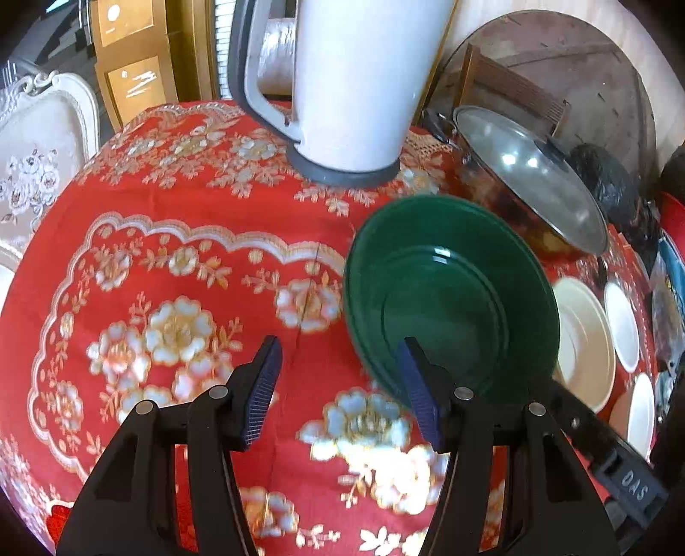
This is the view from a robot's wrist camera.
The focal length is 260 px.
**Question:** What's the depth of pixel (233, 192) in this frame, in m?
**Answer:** 0.250 m.

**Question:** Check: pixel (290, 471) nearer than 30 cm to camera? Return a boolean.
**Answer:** True

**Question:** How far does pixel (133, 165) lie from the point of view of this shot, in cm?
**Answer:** 26.0 cm.

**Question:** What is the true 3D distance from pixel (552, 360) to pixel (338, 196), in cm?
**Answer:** 24.7 cm.

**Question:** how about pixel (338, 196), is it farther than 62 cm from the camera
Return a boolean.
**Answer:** False

